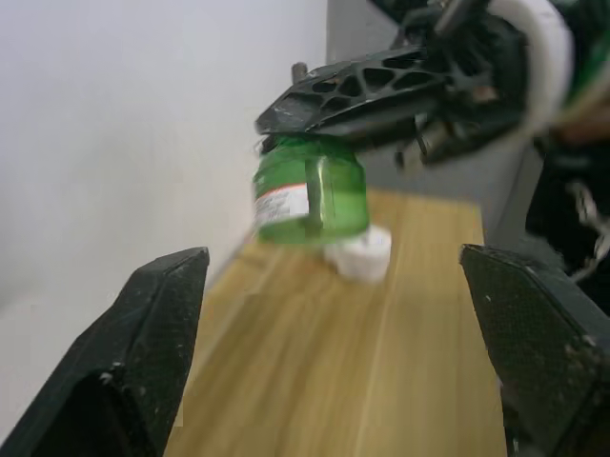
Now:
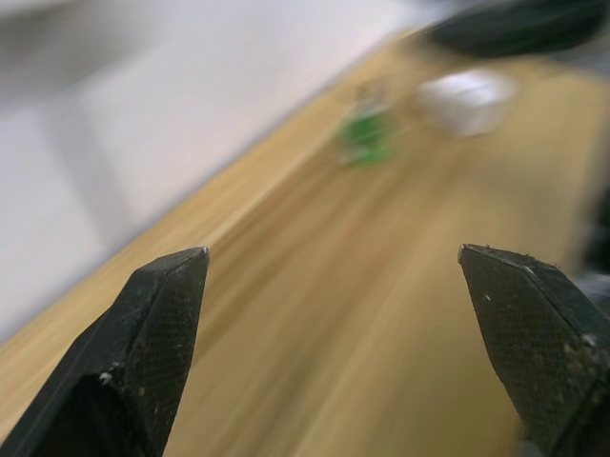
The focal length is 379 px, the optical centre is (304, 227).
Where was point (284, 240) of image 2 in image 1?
[224, 439]
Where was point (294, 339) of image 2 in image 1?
out of view
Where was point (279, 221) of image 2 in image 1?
[216, 415]
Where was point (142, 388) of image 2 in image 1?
on the gripper
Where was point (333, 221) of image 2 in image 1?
[273, 401]
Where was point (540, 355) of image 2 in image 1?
on the gripper
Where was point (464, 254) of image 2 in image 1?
on the gripper
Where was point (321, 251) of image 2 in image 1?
[267, 444]
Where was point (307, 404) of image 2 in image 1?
out of view
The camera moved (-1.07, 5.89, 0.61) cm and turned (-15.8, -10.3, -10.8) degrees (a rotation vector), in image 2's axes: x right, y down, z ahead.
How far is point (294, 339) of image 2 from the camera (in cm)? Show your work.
In image 1: out of view, so can't triangulate
Depth ≈ 27.1 cm
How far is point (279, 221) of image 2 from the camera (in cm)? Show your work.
In image 1: (216, 415)
Lens distortion: small
Corrected for the turn = (216, 415) rotated by (15.8, 10.3, 10.8) degrees = (269, 284)
Disparity in y = 284 - 221 = 63 px
Pixels from centre = 284 - 227 = 57 px
Depth = (focal length × move down - pixels from centre × move ahead) / disparity = (379 × 5.89 - 57 × 0.61) / 63 = (2232.31 - 34.77) / 63 = 2197.54 / 63 = 34.9 cm
